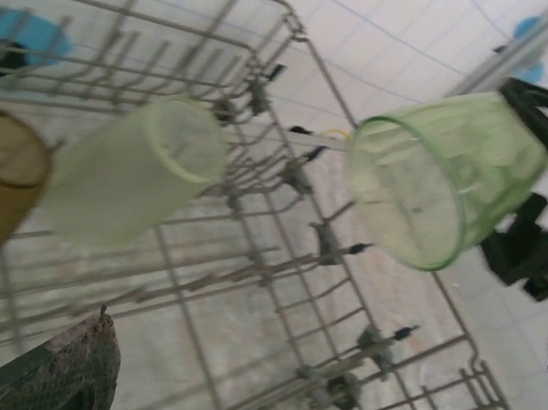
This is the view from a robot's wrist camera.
The green cup is roughly 9.6 cm across.
